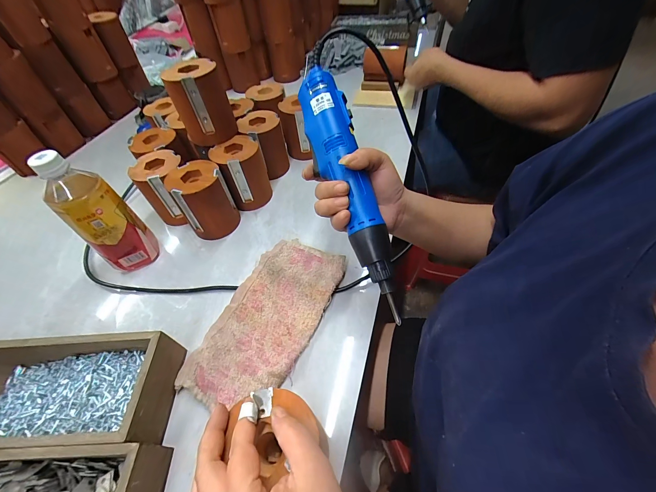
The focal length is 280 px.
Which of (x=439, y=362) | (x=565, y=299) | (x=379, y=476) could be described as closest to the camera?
(x=565, y=299)

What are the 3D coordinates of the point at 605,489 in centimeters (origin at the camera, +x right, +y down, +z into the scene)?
(12.3, 10.8, 12.6)

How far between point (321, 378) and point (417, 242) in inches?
7.57

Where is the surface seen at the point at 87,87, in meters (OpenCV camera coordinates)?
(-0.578, -0.380, 0.684)

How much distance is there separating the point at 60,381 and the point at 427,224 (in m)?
0.44

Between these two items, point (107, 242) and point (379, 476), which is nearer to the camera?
point (107, 242)

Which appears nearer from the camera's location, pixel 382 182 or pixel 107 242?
pixel 382 182

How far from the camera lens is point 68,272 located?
1.450 ft

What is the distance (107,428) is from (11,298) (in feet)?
1.03

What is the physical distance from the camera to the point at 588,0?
1.487 ft

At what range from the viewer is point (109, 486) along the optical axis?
25.0 cm

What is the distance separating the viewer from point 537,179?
24.3 centimetres

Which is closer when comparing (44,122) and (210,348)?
(210,348)

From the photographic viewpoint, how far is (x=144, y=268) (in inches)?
17.21

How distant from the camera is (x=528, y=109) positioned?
18.50 inches

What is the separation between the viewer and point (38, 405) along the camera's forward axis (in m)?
0.30

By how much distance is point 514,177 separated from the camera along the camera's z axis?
0.28 metres

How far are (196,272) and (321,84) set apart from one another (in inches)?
12.29

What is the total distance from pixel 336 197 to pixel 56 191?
0.34 m

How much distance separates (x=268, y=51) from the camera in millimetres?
766

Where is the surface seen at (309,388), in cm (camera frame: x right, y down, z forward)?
(-2.1, 16.0, 31.9)

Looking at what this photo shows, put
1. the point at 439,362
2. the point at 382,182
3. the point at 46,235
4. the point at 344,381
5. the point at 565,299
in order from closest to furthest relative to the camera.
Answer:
the point at 565,299
the point at 439,362
the point at 382,182
the point at 344,381
the point at 46,235

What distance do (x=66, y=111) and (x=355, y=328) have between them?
81.0cm
